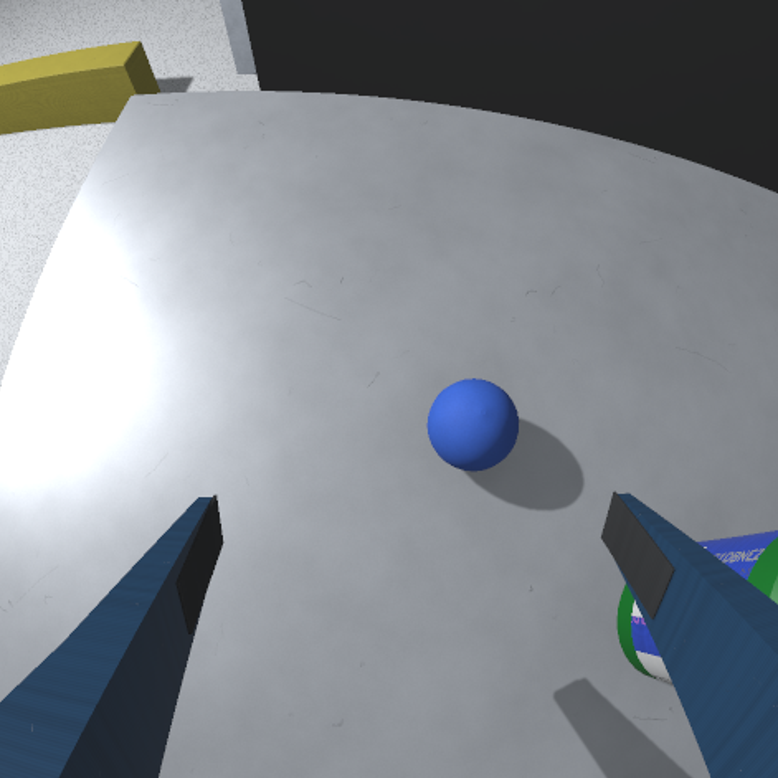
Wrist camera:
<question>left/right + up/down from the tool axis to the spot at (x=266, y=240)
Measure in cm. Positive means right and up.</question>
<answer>[-6.6, 5.7]</answer>
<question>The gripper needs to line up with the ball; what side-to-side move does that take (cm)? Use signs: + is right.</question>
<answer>2.9</answer>
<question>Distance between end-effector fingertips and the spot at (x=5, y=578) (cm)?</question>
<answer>22.9</answer>
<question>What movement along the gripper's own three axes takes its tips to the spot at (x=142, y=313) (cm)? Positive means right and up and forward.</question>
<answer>[-13.1, 2.3, 15.4]</answer>
